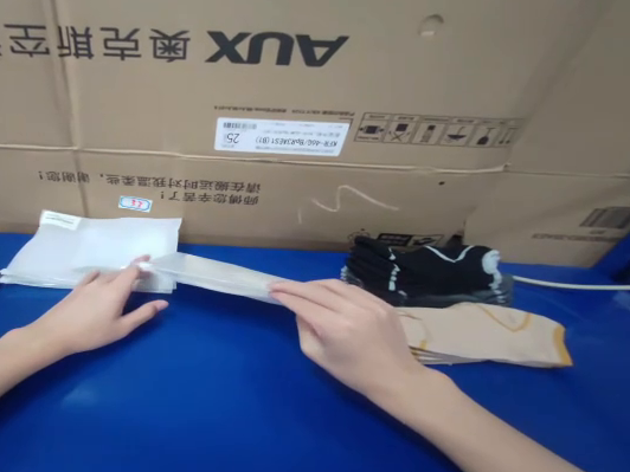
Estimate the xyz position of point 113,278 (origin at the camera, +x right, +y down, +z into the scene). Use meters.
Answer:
(-0.190, 0.055, 0.328)

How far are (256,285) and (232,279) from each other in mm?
28

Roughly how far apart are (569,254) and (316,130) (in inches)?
18.51

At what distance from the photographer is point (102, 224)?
0.449 meters

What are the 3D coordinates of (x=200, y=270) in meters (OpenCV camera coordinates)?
(-0.115, 0.048, 0.375)

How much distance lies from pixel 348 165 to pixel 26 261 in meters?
0.415

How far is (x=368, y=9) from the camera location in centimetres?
37.8

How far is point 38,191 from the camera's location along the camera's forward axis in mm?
425

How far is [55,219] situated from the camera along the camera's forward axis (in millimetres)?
421

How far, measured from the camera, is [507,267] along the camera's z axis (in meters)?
0.673

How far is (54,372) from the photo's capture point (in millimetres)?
251

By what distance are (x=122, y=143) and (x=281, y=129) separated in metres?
0.186

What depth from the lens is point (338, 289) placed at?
31.6cm

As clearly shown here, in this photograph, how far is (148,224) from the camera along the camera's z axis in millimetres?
464

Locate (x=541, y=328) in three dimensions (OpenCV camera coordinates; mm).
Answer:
(211, 122, 470)

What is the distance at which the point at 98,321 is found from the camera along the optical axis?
0.292 meters
